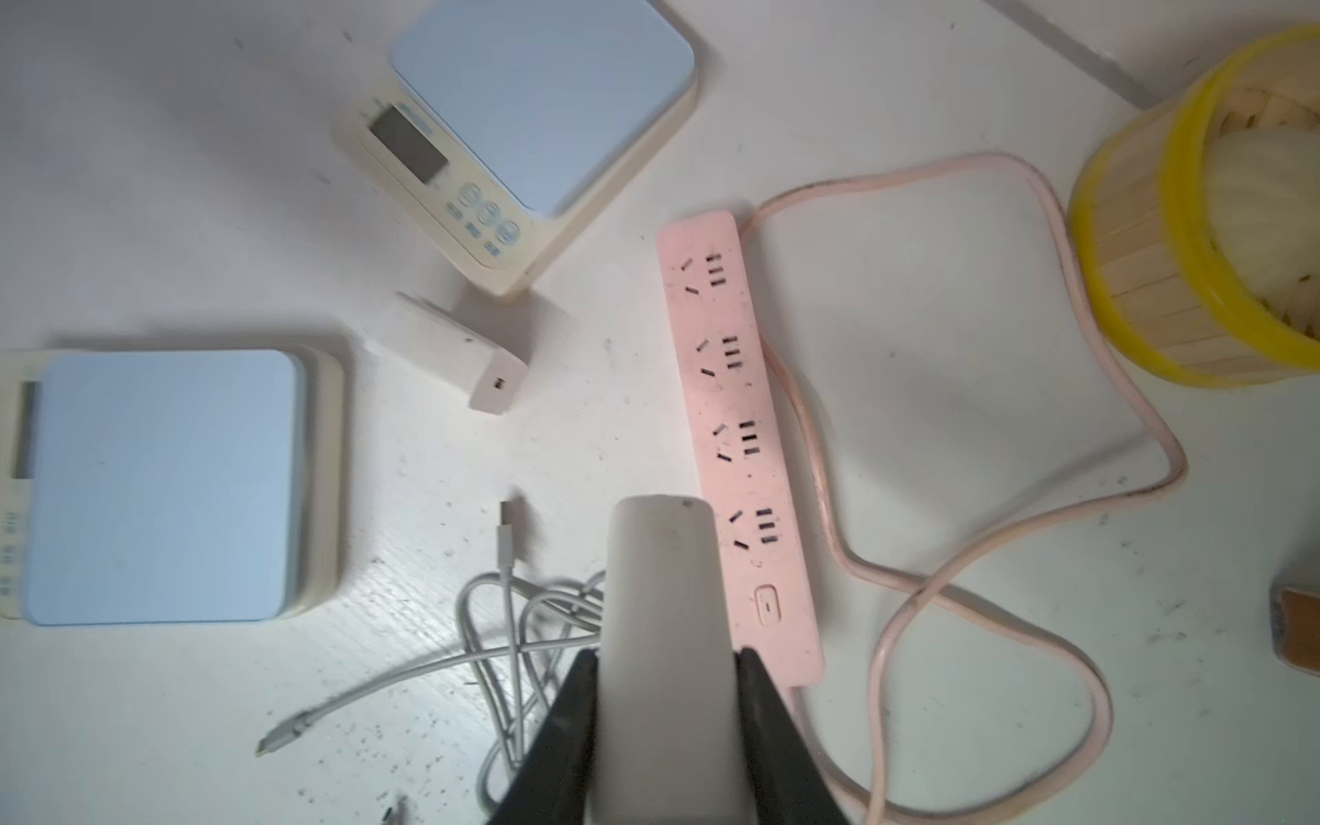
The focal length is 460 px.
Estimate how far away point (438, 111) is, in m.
0.245
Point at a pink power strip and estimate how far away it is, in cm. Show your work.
Location: (743, 429)
Opposite edges: (694, 462), (781, 445)
Size in pixels = √((781 − 694)² + (462 − 445)²) = 89 px
True size ≈ 4.4 cm
Distance = focal length × true size / size in pixels = 460 × 4.4 / 89 = 22.7 cm
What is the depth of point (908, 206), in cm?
27.6
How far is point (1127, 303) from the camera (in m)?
0.256
